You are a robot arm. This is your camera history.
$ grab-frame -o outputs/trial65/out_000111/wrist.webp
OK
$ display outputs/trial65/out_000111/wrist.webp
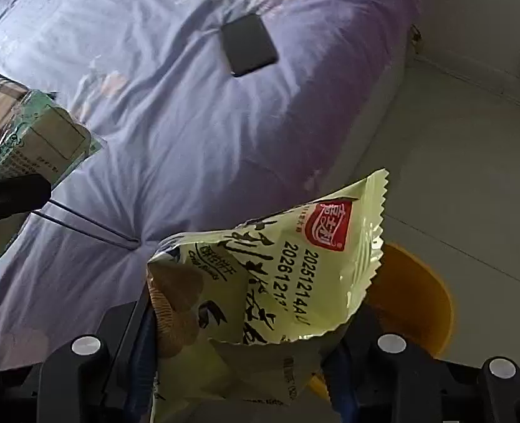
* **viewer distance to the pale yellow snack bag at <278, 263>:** 3.7 in
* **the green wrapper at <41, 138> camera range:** 6.2 in
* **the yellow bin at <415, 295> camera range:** 22.1 in
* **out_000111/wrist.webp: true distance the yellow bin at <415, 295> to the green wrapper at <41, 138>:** 22.0 in
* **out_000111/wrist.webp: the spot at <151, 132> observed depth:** 22.0 in
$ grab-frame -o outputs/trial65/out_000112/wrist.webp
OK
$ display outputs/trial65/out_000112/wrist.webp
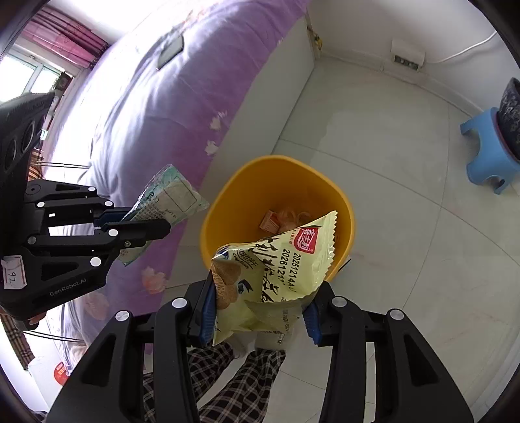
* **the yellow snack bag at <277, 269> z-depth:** 3.5 in
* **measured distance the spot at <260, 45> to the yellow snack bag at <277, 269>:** 17.8 in
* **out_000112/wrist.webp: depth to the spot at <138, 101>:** 11.2 in
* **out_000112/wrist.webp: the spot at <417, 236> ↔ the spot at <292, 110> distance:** 25.6 in
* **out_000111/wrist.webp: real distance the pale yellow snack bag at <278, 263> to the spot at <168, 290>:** 1.2 in
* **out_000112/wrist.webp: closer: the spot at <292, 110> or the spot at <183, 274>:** the spot at <183, 274>
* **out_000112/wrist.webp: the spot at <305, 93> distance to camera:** 27.6 in
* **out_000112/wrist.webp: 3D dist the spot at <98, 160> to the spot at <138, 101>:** 6.9 in
